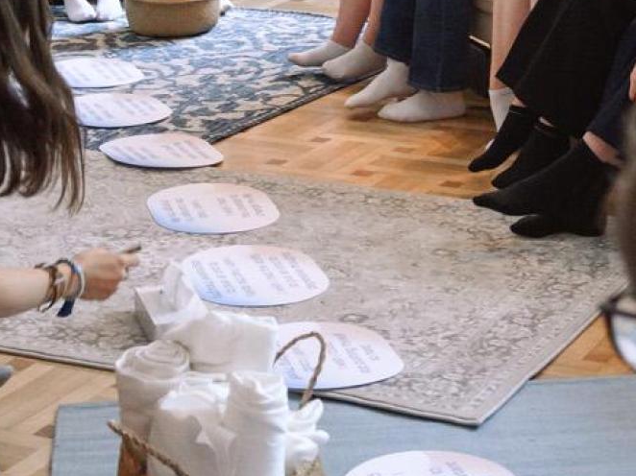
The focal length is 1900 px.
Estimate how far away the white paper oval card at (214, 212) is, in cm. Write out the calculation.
Opposite edges: (147, 209), (278, 209)
Actual size ≈ 35.0 cm
Size in pixels = 278 − 147 = 131 px
Depth = focal length × actual size / size in pixels = 1900 × 35.0 / 131 = 507.6 cm
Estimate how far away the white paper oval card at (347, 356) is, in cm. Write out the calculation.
Opposite edges: (276, 357), (403, 362)
Actual size ≈ 26.5 cm
Size in pixels = √((403 − 276)² + (362 − 357)²) = 127 px
Depth = focal length × actual size / size in pixels = 1900 × 26.5 / 127 = 396.5 cm
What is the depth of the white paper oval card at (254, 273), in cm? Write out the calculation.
Opposite edges: (184, 276), (328, 276)
Actual size ≈ 34.0 cm
Size in pixels = 328 − 184 = 144 px
Depth = focal length × actual size / size in pixels = 1900 × 34.0 / 144 = 448.6 cm
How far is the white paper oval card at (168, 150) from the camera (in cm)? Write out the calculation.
Opposite edges: (100, 152), (221, 152)
Actual size ≈ 36.1 cm
Size in pixels = 221 − 100 = 121 px
Depth = focal length × actual size / size in pixels = 1900 × 36.1 / 121 = 566.9 cm
